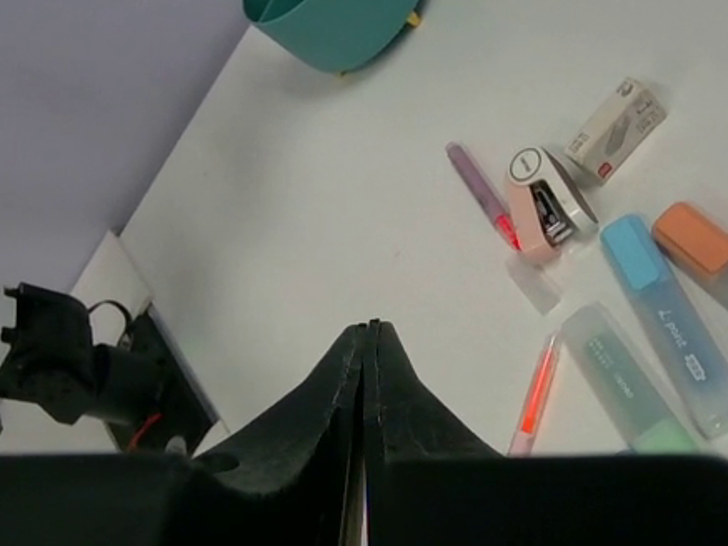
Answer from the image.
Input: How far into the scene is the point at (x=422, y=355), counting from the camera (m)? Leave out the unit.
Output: 0.41
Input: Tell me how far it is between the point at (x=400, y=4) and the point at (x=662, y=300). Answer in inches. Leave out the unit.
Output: 13
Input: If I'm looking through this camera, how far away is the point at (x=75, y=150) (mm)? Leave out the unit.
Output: 762
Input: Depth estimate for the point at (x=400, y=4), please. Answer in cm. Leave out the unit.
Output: 51
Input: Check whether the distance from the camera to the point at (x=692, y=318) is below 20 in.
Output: yes
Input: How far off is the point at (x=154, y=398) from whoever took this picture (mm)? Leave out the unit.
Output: 592
